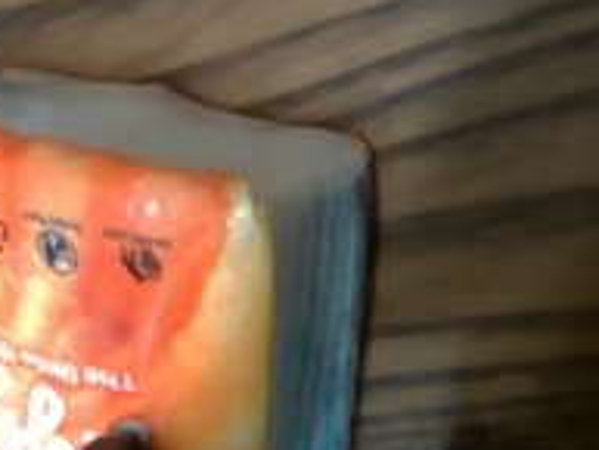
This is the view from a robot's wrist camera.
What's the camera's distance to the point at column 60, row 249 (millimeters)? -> Close to 99 mm.
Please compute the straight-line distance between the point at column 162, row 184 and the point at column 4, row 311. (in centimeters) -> I get 2.6 cm.
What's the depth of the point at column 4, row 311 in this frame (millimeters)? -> The point at column 4, row 311 sits about 105 mm away.
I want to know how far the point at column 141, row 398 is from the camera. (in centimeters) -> About 9.8 cm.
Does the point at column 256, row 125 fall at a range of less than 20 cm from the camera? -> Yes
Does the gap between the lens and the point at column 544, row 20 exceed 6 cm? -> Yes
